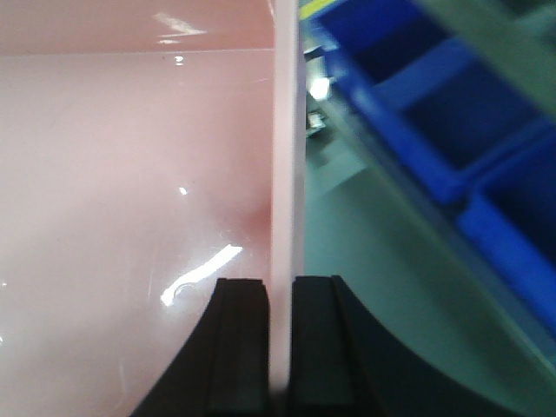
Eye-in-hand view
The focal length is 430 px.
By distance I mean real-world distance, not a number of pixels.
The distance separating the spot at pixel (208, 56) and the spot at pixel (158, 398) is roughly 18 centimeters.
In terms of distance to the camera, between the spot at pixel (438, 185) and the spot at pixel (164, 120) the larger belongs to the spot at pixel (438, 185).
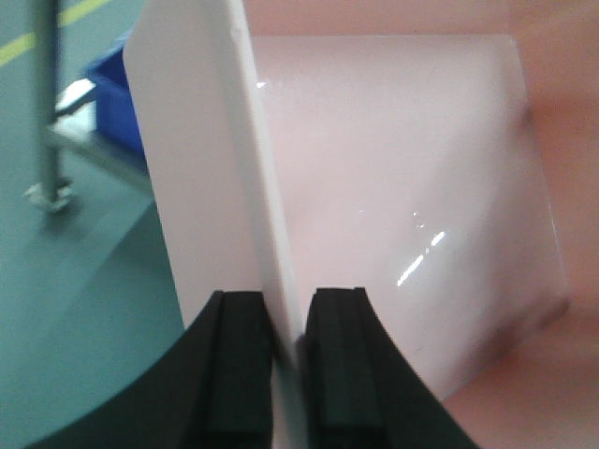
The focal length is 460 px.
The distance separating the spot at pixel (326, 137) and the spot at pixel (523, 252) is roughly 17 centimeters.
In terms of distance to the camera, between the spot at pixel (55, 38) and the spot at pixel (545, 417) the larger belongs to the spot at pixel (55, 38).
